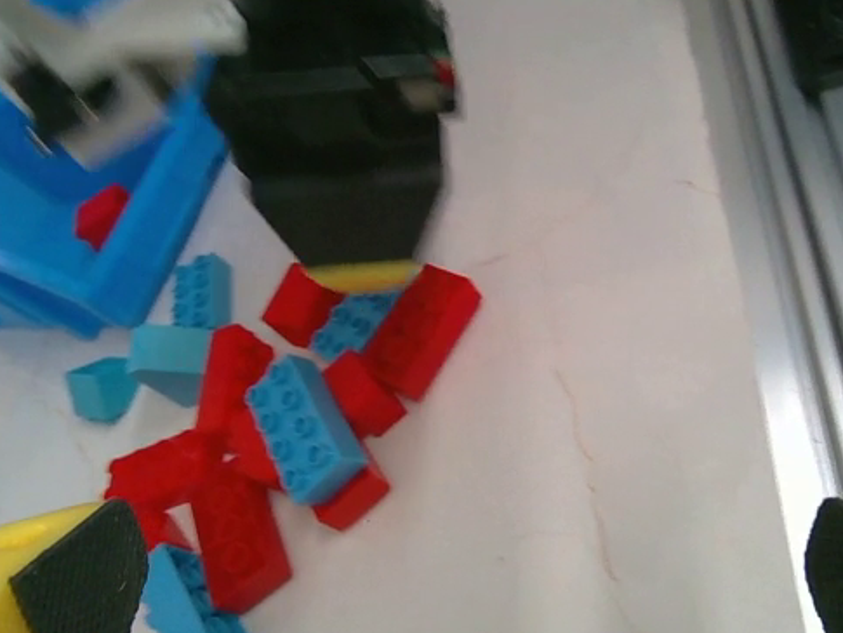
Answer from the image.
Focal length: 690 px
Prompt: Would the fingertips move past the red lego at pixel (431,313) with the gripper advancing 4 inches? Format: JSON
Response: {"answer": false}

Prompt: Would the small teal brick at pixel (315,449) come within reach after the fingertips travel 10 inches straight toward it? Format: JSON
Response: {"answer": true}

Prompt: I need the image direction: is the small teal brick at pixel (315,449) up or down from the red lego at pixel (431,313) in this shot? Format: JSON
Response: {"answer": "down"}

